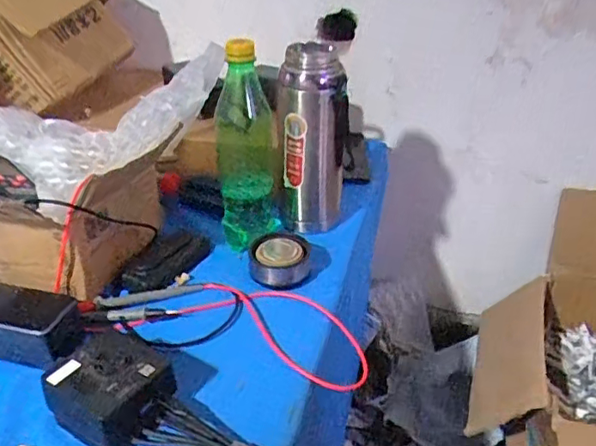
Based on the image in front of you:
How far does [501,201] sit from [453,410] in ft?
1.29

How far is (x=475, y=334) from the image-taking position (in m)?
1.08

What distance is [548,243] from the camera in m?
1.09

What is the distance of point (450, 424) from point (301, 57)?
2.472ft

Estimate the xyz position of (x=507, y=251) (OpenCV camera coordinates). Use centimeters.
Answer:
(39.5, 5.4, 107.5)

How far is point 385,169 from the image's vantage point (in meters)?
0.89

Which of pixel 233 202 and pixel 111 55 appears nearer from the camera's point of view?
pixel 233 202

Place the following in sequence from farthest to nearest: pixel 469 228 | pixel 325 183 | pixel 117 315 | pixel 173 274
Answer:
pixel 469 228, pixel 325 183, pixel 173 274, pixel 117 315

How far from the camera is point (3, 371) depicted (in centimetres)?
51.3

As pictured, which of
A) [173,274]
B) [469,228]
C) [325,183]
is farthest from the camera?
[469,228]

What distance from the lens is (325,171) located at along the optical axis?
27.34 inches

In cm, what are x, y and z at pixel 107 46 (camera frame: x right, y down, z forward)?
(-29.7, -27.6, 89.1)

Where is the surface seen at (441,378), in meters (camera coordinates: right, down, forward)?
(0.265, 0.287, 1.052)

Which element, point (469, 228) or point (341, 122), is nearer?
point (341, 122)

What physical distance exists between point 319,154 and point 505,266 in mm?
580

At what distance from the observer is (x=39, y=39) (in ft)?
2.41

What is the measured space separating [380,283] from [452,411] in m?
0.27

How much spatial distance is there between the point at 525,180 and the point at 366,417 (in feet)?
1.69

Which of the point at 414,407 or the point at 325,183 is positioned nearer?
the point at 325,183

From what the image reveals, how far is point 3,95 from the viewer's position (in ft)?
2.43

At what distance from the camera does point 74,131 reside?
2.214 feet

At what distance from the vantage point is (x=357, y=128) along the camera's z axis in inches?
36.94

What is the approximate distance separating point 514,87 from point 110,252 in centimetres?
65.2
